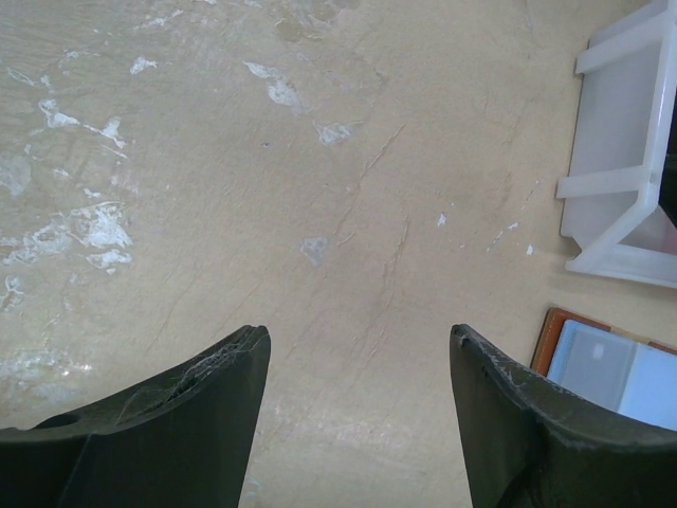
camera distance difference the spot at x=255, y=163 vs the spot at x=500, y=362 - 16.1 cm
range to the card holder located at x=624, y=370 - 32.2 cm
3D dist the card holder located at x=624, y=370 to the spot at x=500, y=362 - 28.9 cm
